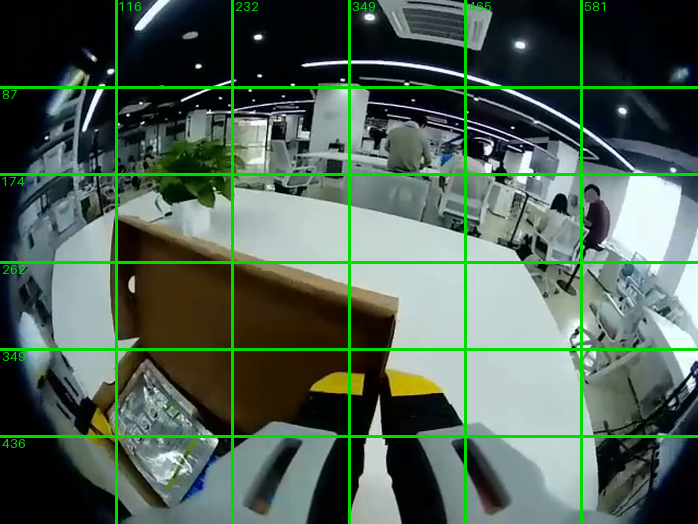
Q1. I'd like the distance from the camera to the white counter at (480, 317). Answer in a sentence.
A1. The white counter at (480, 317) appears at a camera distance of 0.47 m.

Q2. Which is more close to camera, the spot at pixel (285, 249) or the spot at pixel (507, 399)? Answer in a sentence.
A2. The spot at pixel (285, 249) and the spot at pixel (507, 399) differ in depth, and the closer of them is the spot at pixel (507, 399).

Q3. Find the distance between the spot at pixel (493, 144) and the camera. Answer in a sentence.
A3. From where the picture was taken, the spot at pixel (493, 144) is about 2.47 m away.

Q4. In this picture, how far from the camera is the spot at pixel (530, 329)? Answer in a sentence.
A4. From where the picture was taken, the spot at pixel (530, 329) is about 0.44 m away.

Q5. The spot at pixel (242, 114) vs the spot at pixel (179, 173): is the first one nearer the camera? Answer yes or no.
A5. No.

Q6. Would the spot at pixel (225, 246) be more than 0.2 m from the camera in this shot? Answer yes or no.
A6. Yes.

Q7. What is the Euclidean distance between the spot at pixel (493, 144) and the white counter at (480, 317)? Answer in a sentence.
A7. The estimated distance from the white counter at (480, 317) to the spot at pixel (493, 144) is 3.06 m.

